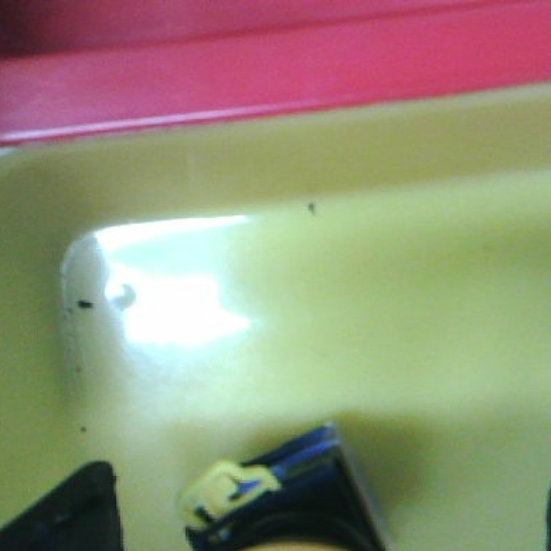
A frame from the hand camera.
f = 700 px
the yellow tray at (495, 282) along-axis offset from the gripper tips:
5.0 cm.
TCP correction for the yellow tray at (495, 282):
3.3 cm to the right, 2.5 cm up.
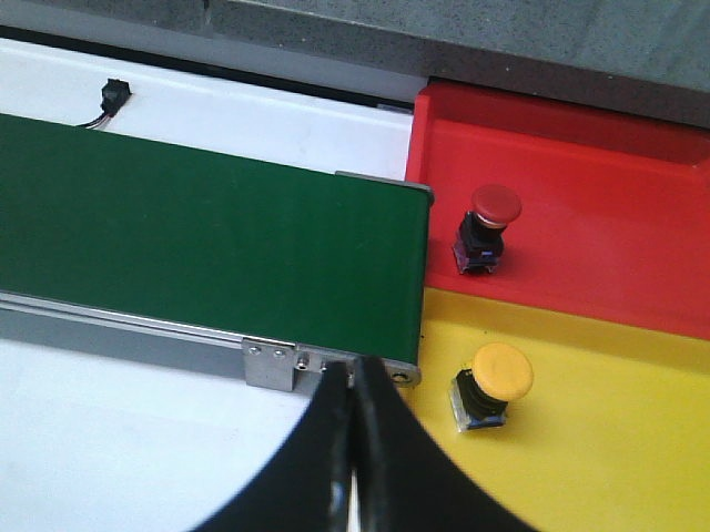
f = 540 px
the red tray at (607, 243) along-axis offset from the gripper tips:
37.5 cm.
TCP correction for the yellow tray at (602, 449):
17.2 cm to the right, 19.4 cm down.
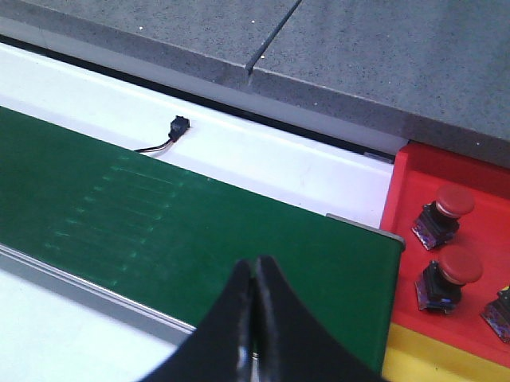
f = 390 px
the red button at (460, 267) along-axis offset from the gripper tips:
20.4 cm.
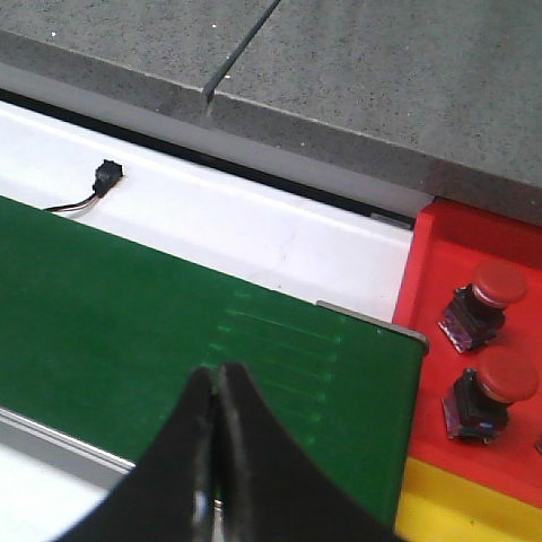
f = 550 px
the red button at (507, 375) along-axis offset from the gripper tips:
20.3 cm.
